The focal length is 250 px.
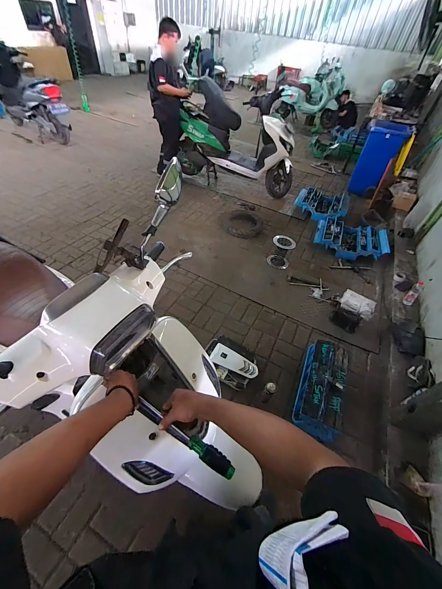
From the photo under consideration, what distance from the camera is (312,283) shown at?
7.510 feet

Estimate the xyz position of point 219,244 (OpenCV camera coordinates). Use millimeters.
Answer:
(-15, -550, 2686)

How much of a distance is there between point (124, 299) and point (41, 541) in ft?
4.07

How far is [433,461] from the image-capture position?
1159 millimetres

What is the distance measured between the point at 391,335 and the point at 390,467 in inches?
35.69

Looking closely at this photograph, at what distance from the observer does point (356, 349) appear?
72.49 inches

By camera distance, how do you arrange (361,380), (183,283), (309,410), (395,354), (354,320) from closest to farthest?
(309,410)
(361,380)
(395,354)
(354,320)
(183,283)

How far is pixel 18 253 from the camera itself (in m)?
1.05

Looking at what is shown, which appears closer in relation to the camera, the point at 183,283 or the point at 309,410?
the point at 309,410

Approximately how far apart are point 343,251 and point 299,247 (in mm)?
443

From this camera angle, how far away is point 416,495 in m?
1.10

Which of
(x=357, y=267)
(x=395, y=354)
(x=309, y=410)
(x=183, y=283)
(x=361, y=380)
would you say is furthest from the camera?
(x=357, y=267)

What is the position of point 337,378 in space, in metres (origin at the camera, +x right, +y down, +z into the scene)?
(0.682, 0.491, 1.445)

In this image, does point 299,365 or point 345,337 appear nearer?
point 299,365

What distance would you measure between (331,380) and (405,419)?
393mm

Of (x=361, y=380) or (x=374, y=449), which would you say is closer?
(x=374, y=449)

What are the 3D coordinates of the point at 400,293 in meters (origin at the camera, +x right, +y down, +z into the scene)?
(1.510, -0.008, 2.074)

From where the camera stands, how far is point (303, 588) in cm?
16.2

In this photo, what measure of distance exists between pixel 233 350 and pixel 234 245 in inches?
54.57

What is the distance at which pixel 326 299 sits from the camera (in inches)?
85.32

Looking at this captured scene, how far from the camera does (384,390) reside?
1.54 m

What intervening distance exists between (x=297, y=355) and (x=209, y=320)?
2.301ft

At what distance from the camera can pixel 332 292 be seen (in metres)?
2.17
